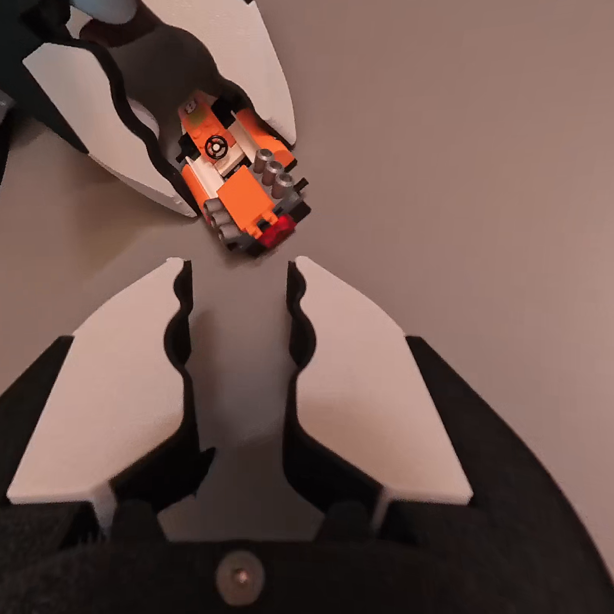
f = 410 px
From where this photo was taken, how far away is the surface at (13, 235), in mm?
269mm.
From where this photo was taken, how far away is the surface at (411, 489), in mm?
68mm.
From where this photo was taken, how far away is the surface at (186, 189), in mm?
188mm.
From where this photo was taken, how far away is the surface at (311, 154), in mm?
183mm.
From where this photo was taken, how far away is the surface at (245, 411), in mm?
170mm.
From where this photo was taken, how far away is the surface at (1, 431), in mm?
65mm.
